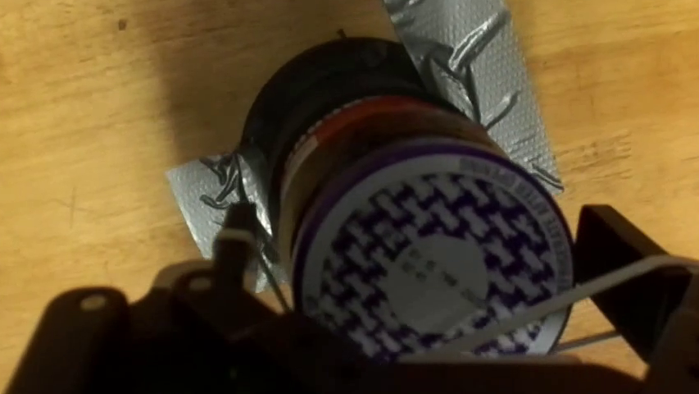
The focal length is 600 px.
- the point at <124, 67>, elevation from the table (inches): 0.0
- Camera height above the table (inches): 10.4
